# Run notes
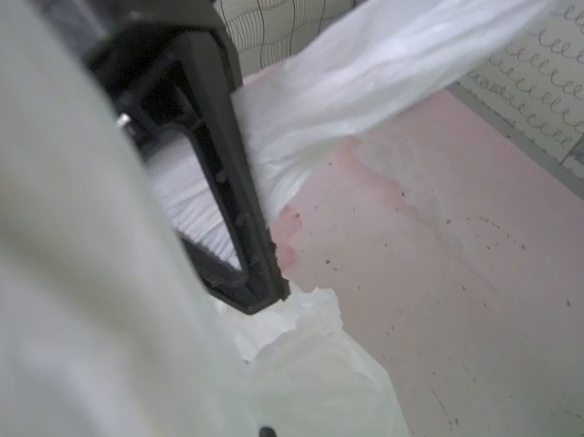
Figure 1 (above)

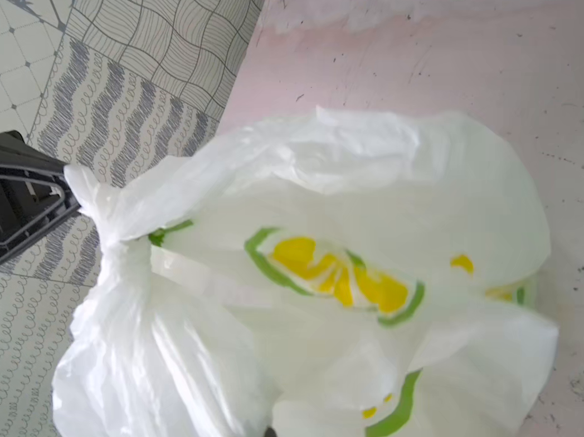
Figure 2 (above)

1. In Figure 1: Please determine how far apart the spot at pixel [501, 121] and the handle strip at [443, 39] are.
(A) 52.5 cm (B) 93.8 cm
(A)
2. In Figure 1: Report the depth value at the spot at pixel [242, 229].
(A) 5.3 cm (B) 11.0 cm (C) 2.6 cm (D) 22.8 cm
(B)
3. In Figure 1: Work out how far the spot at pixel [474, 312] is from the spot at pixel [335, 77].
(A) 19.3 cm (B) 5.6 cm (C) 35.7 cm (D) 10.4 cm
(C)
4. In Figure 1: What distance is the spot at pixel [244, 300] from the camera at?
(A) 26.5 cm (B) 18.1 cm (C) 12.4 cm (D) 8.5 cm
(C)
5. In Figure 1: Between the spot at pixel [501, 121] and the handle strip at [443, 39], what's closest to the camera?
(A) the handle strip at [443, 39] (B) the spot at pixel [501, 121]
(A)
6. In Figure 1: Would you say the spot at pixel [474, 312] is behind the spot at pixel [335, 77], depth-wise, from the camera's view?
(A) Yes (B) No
(A)
